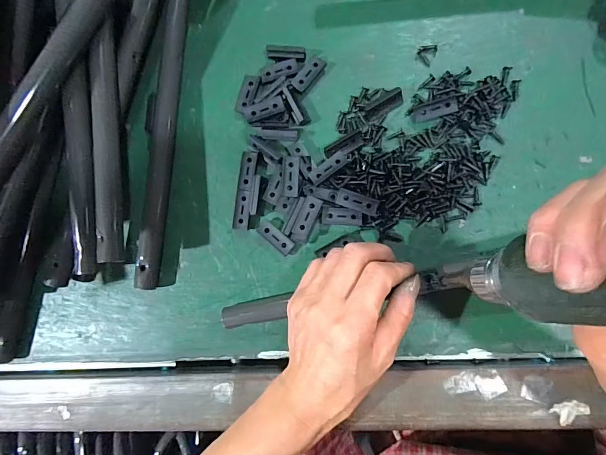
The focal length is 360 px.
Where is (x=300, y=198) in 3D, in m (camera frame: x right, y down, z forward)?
(-0.002, -0.025, 0.307)

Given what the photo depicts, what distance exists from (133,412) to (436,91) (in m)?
0.382

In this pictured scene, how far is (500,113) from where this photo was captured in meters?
0.306

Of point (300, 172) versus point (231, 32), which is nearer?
point (300, 172)

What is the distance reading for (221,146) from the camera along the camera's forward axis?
33.6 cm

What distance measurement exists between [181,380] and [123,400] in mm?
57

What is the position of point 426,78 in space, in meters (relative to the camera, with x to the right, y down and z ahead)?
(0.109, -0.132, 0.317)

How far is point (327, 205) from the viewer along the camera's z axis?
1.001ft

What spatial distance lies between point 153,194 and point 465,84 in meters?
0.292

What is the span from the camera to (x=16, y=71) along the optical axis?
0.306 metres

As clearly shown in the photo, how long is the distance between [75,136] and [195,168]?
0.096 metres

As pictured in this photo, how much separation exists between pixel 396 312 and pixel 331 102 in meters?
0.195

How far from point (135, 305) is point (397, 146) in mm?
277

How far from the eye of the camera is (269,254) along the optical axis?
32.1 centimetres

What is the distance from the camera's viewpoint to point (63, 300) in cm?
34.1

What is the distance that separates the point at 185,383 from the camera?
0.309 m

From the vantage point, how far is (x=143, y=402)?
1.030ft

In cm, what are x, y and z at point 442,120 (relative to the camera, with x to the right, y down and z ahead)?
(12.1, -9.2, 30.9)

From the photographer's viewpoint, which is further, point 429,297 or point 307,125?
point 307,125

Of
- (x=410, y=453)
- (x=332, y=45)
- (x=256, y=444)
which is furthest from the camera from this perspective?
(x=332, y=45)

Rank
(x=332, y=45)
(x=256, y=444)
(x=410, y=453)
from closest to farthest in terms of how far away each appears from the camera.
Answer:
(x=256, y=444) → (x=410, y=453) → (x=332, y=45)

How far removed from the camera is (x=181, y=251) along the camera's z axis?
13.06 inches
